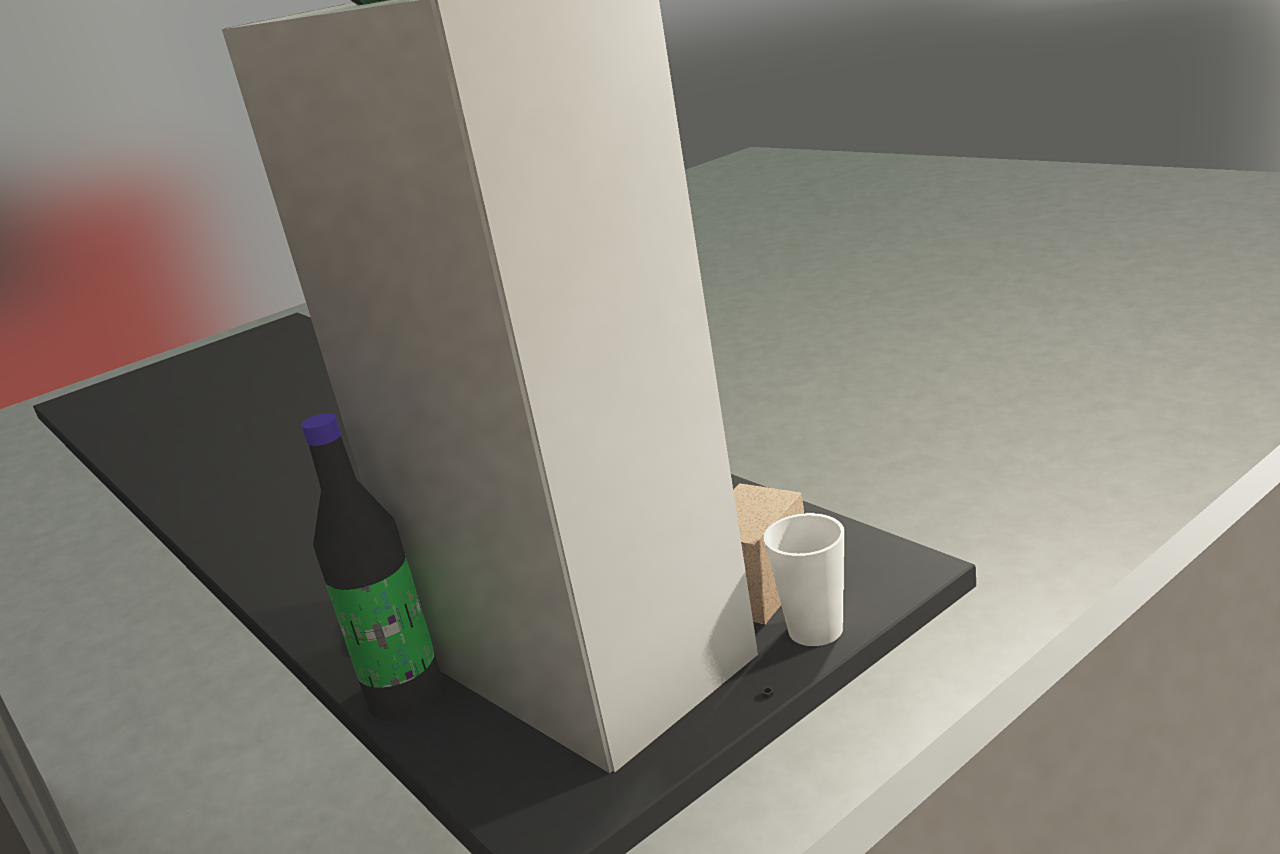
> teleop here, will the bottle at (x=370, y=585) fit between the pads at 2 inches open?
no
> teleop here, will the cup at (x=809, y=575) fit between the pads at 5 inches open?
yes
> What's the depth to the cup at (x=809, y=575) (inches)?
39.4 inches
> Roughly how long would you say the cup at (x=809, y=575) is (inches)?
4.8 inches
